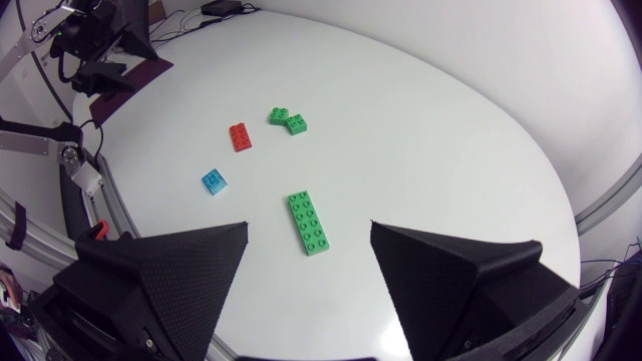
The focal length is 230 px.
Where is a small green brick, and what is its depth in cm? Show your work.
Pixel: (308, 225)
Edge pixels: (297, 193), (319, 252)
Size in the image = √((319 − 297)² + (252 − 193)²) = 63 px
Physical size ≈ 9.3 cm
Distance = focal length × physical size ÷ size in the image = 230 × 9.3 ÷ 63 = 34.0 cm
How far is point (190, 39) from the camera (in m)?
0.745
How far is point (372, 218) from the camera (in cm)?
34.4
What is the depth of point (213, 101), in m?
0.497
